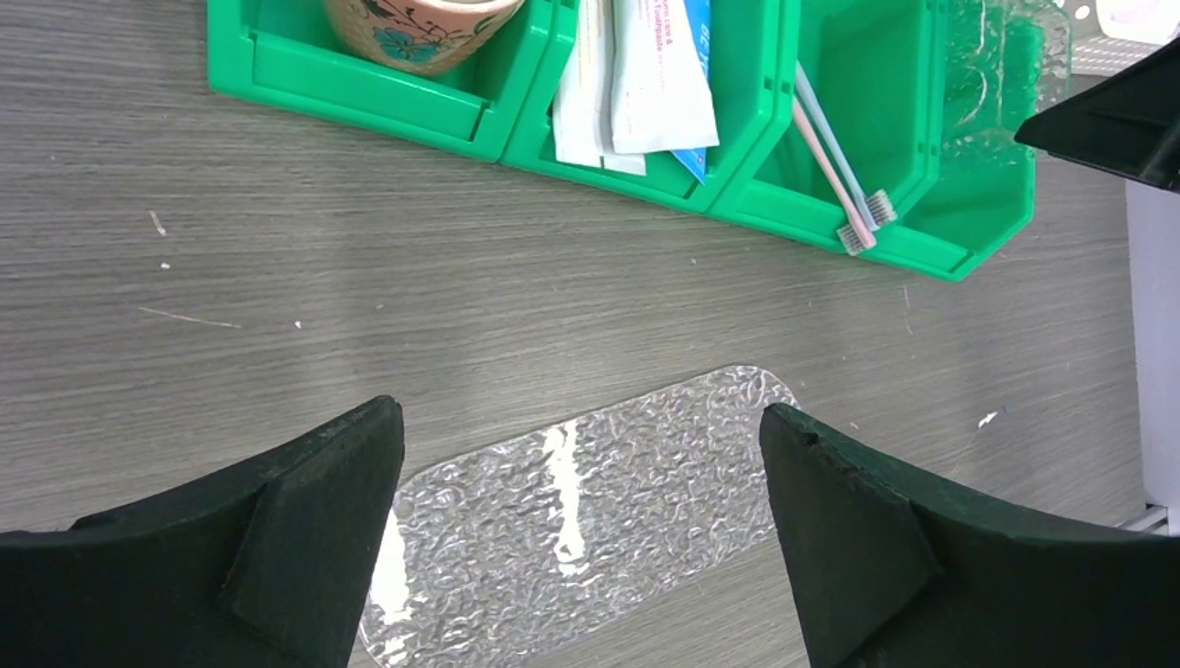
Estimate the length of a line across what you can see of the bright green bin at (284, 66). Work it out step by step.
True span ≈ 12.6 cm
Edges: (210, 80), (533, 80)
Span in the image = 533 − 210 = 323 px
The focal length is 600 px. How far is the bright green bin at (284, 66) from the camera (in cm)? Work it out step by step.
Depth = focal length × true span ÷ span in the image = 600 × 12.6 ÷ 323 = 23.4 cm
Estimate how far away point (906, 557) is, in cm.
8.0
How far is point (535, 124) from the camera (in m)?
0.271
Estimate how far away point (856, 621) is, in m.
0.095
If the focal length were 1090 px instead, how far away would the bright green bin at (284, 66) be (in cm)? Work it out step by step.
Depth = focal length × true span ÷ span in the image = 1090 × 12.6 ÷ 323 = 42.5 cm
